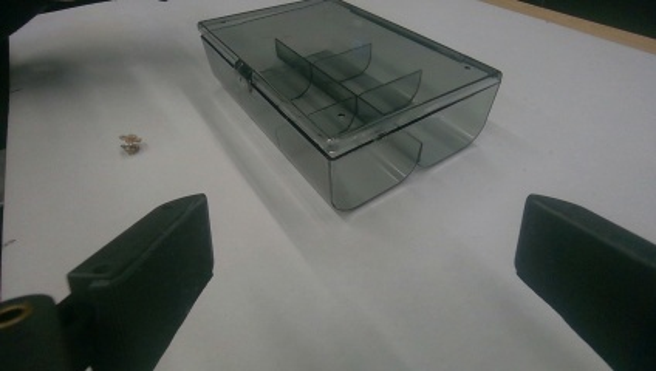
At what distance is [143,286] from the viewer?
0.205 feet

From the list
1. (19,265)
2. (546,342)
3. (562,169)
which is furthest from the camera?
(562,169)

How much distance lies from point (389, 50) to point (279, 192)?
15.0 cm

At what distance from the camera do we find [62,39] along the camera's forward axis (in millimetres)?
372

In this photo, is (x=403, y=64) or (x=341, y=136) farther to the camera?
(x=403, y=64)

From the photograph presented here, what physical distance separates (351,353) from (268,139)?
15.1cm

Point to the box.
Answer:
(348,85)

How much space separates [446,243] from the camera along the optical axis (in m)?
0.173

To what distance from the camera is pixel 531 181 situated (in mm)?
204

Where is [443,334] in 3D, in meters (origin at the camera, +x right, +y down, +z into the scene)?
(0.049, 0.063, 0.141)

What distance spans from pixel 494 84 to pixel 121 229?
0.748 feet

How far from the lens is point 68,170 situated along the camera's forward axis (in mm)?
219

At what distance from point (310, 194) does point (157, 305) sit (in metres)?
0.137

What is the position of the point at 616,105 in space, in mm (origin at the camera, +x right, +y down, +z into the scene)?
(222, -61, 257)

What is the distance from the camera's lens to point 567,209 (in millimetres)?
80

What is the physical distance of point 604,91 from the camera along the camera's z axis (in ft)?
0.889

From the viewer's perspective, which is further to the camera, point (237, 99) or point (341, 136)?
point (237, 99)

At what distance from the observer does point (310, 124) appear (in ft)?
0.546
